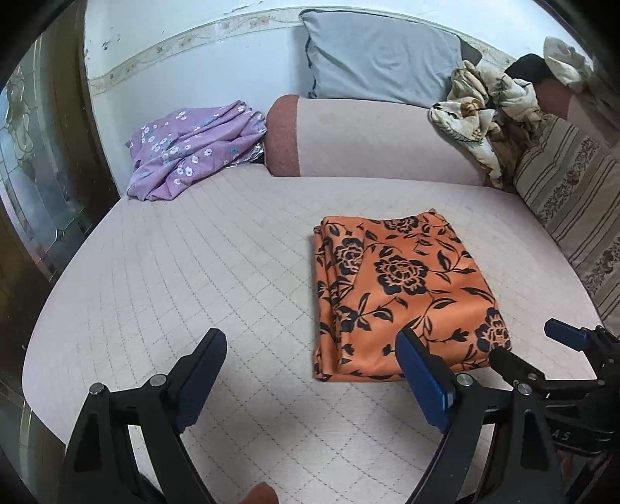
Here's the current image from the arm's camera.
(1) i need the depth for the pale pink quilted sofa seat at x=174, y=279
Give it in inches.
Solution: Approximately 13.1 in.
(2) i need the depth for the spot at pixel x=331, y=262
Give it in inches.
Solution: Approximately 12.1 in.
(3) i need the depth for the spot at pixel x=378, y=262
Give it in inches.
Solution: Approximately 11.0 in.
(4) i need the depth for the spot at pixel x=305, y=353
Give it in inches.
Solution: Approximately 9.9 in.
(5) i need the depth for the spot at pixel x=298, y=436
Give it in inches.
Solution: Approximately 7.2 in.
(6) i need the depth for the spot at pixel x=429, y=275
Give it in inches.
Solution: Approximately 10.1 in.
